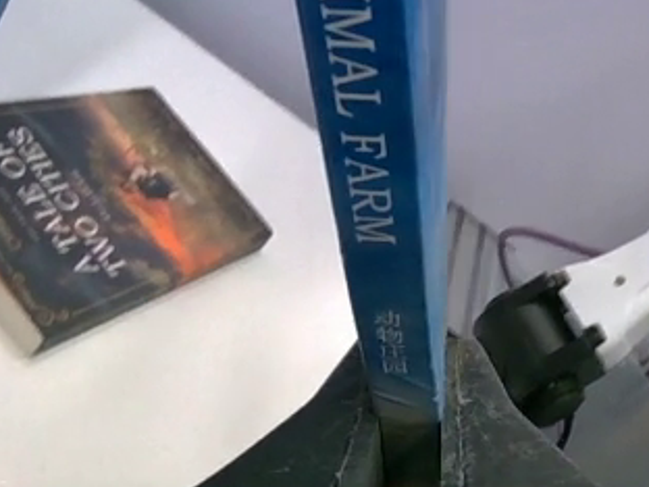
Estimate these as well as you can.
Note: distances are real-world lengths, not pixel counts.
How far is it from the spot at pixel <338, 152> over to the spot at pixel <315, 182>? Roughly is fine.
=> 663 millimeters.
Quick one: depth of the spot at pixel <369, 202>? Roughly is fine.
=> 76 millimeters.
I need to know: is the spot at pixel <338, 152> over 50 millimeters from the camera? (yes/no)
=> Yes.
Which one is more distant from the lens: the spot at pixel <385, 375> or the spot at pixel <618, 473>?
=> The spot at pixel <618, 473>.
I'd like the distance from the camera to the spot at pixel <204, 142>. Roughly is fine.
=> 680 millimeters.
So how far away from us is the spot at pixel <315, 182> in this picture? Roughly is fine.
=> 734 millimeters.
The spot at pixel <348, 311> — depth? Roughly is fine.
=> 640 millimeters.
